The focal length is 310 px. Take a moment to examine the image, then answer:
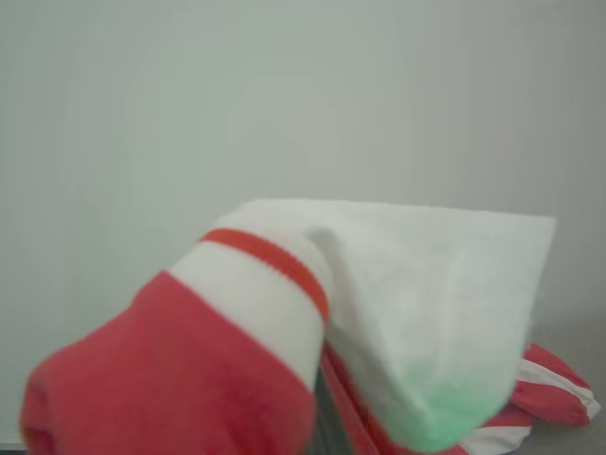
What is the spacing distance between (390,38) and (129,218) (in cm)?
56.0

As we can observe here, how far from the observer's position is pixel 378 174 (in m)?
0.58

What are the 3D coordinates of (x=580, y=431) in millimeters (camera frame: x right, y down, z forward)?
(263, 193, 290)

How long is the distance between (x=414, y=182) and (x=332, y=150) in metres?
0.16

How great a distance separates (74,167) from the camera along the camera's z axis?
53.0 cm

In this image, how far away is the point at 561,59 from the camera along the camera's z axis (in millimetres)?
578

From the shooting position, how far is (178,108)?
53.5 centimetres

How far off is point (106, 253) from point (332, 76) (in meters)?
0.53

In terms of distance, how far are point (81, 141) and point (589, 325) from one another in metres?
1.08

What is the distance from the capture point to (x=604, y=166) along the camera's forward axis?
0.61m

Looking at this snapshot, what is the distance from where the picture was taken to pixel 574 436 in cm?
28.8

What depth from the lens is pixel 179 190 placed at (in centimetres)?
55.6

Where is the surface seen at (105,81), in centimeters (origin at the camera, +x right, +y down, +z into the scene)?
(-34.8, -25.8, 51.4)

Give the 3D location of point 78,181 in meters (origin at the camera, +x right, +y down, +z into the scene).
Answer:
(-0.423, -0.088, 0.535)

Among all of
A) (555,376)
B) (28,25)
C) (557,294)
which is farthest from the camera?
(557,294)

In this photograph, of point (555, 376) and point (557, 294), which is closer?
point (555, 376)

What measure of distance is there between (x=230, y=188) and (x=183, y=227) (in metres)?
0.12

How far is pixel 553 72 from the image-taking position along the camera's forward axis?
58.0cm

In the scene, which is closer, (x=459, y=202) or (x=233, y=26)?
(x=233, y=26)

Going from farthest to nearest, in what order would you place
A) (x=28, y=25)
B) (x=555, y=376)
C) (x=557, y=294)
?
1. (x=557, y=294)
2. (x=28, y=25)
3. (x=555, y=376)

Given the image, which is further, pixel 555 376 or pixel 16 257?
pixel 16 257

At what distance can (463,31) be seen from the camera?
0.56 metres

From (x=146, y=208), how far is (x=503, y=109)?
0.67 m
